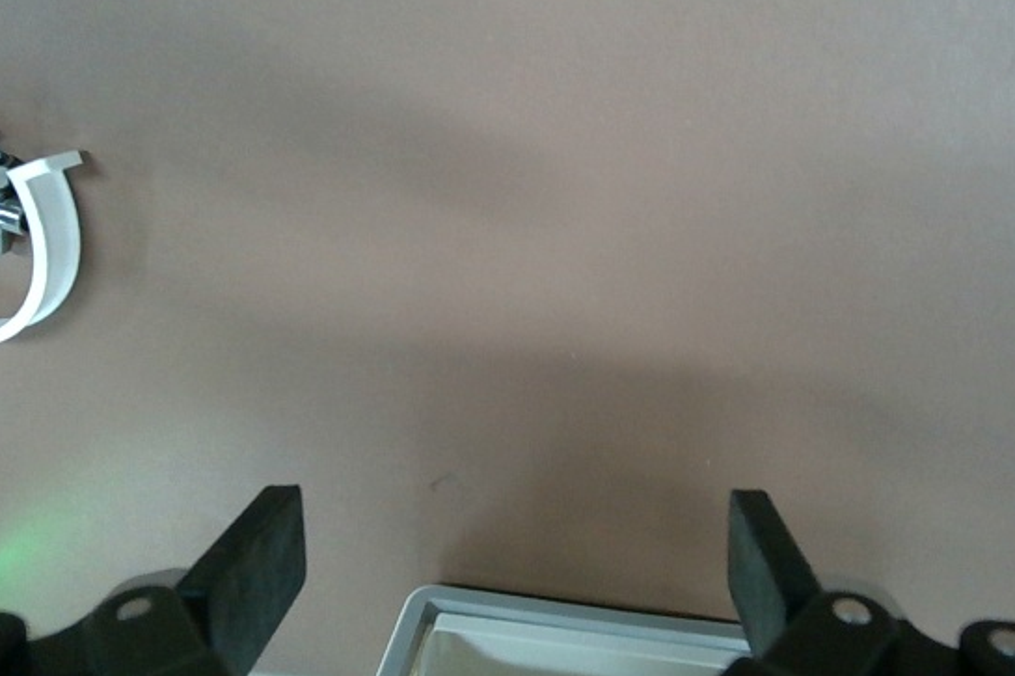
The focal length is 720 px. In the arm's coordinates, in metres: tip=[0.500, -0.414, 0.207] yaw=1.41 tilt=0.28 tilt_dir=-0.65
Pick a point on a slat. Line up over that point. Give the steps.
Slat: pixel (574, 621)
Where the gripper would land: (595, 240)
Offset right in the image ~ -0.014 m
Offset up in the image ~ -0.242 m
Image right, in the arm's axes = (cos(yaw), sin(yaw)) = (cos(1.41), sin(1.41)) = (0.160, 0.987)
Image up, in the arm's axes = (-sin(yaw), cos(yaw)) = (-0.987, 0.160)
Move = offset right * image right + offset up * image up = -0.014 * (0.160, 0.987) + (-0.242) * (-0.987, 0.160) = (0.237, -0.053) m
Goal = tip + move = (0.500, -0.414) + (0.237, -0.053) = (0.737, -0.467) m
Distance to move = sqrt(0.237**2 + (-0.053)**2) = 0.243 m
Already lined up (within 0.02 m)? 0.243 >= 0.02, so no
